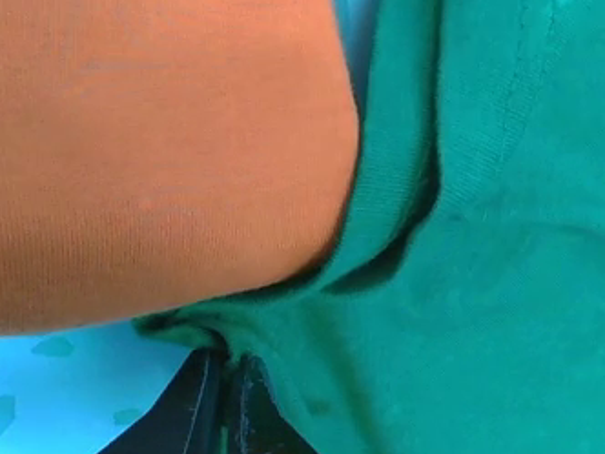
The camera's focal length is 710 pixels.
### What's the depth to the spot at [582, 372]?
roughly 7.5in

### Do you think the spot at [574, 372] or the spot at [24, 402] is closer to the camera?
the spot at [24, 402]

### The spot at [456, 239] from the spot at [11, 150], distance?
roughly 4.3in

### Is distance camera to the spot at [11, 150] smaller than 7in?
yes

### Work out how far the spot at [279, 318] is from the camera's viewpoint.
roughly 6.4in

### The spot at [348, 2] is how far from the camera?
roughly 6.0in

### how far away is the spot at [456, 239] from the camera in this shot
roughly 6.7in

